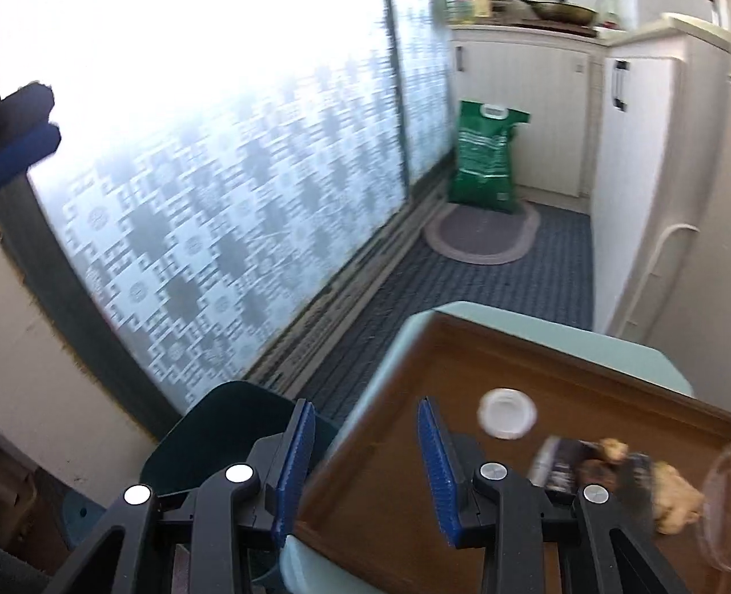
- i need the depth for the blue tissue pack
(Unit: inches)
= No blue tissue pack visible.
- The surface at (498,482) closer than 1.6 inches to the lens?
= No.
